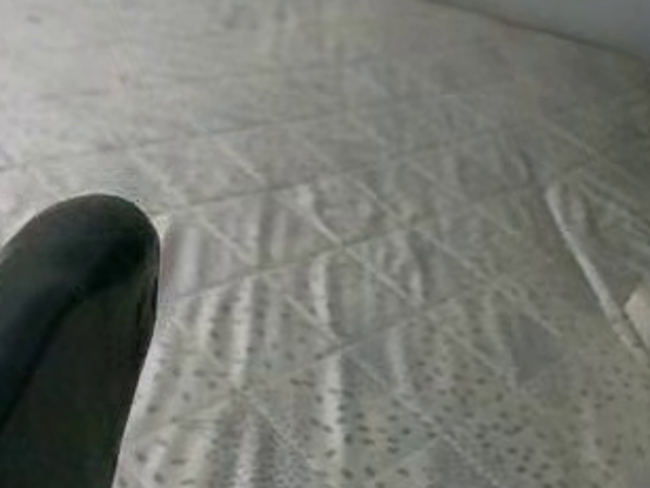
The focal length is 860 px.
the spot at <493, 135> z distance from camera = 99 cm
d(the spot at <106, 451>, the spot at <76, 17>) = 92 cm
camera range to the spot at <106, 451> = 9 cm
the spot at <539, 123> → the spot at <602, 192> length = 15 cm
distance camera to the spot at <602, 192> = 95 cm
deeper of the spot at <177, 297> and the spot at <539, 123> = the spot at <539, 123>
